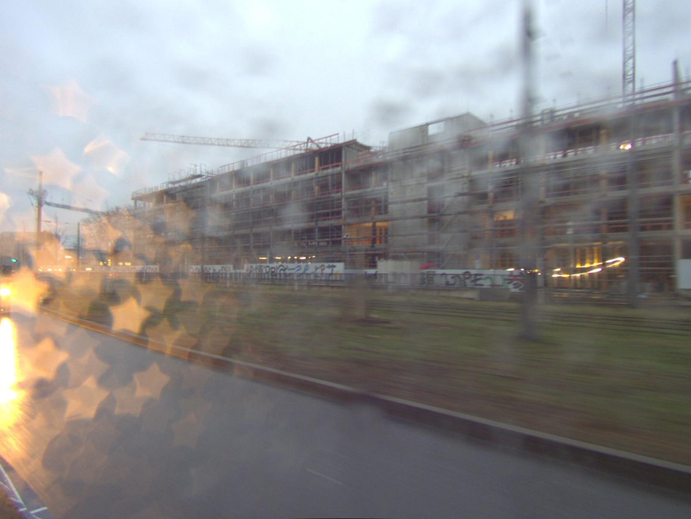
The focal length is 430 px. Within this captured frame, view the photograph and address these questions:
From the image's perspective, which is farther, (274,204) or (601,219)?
(274,204)

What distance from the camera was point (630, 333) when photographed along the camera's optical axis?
11040mm

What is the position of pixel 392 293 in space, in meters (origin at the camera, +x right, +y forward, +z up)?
(3.35, 30.72, -2.36)

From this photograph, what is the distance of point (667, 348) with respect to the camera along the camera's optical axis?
8.44 meters

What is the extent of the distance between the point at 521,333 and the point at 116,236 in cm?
2475

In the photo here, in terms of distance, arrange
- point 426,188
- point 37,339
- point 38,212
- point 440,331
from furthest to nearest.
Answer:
point 426,188 → point 38,212 → point 440,331 → point 37,339

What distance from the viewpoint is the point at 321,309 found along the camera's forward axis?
59.9 ft

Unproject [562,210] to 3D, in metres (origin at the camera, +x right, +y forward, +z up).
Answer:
(23.36, 46.35, 5.13)

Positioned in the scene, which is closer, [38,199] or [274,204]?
[38,199]

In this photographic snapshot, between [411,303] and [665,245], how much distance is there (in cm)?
3288

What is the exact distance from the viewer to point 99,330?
1020 cm

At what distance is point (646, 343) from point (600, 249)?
4416 cm

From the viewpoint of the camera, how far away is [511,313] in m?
16.6

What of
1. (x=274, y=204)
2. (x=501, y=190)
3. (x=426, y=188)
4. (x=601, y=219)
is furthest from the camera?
(x=274, y=204)

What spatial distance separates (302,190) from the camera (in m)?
75.1

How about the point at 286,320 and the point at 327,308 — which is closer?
the point at 286,320

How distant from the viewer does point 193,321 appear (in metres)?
11.5

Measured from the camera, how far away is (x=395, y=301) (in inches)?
940

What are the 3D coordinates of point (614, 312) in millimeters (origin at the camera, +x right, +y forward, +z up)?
(11025, 17639, -2079)

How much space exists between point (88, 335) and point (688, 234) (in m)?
43.2

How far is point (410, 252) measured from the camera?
5340 cm

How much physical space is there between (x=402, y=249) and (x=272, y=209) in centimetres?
2701

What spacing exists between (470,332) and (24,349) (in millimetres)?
9467
